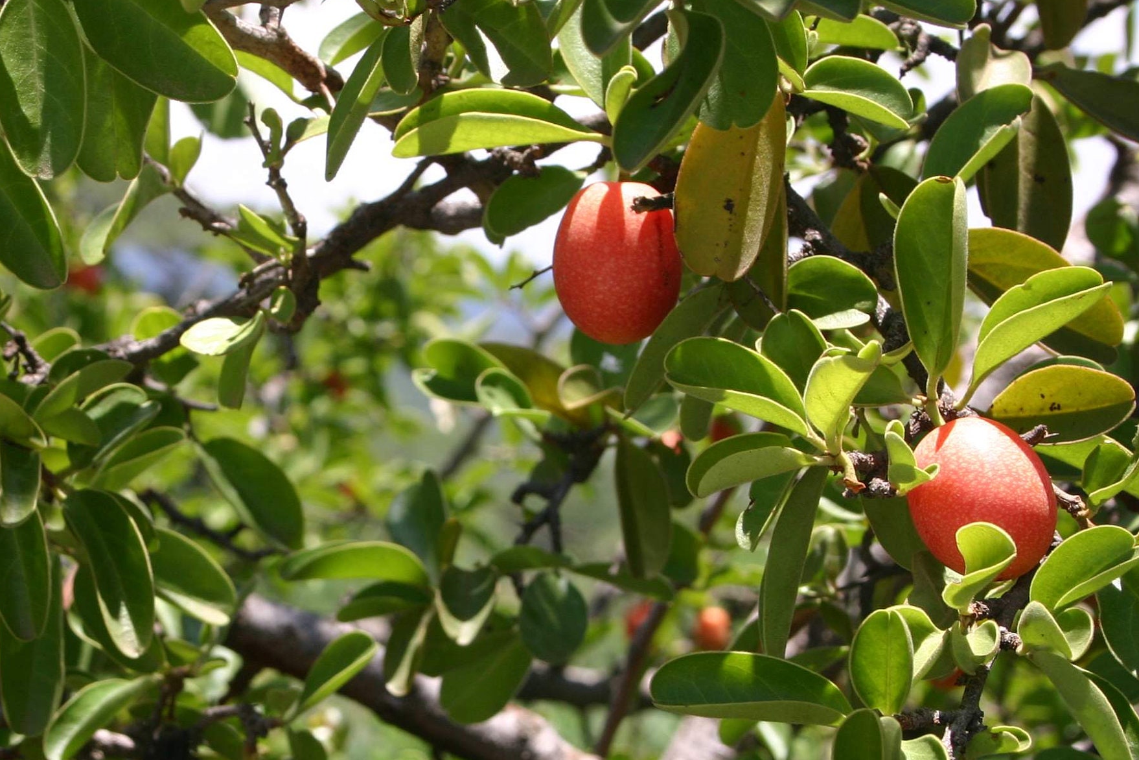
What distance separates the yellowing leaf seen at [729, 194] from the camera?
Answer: About 38.6 centimeters
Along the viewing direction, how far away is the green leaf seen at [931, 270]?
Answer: About 37.1 centimeters
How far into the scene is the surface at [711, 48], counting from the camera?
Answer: About 34.7 centimeters
